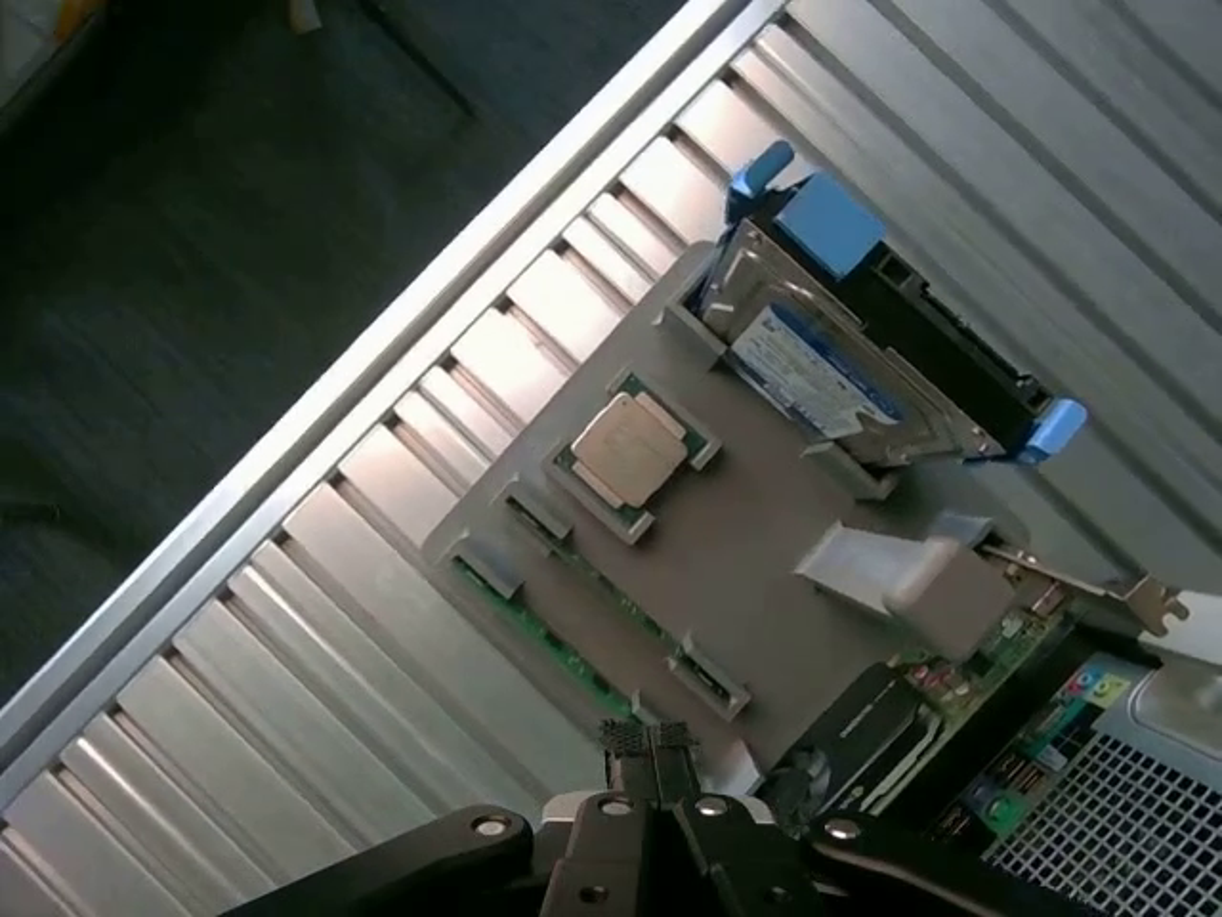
Sliding the camera sideways to get the blue-labelled hard drive out of the shot quickest, which way should it move, left or right?
left
Mirror the photo across its vertical centre line. From the blue-labelled hard drive, which way is the square silver processor chip seen at (631, 446) now, right or left?
right
Sweeping upward from the bottom border of the picture, would the blue-labelled hard drive be reached after the ram?
yes
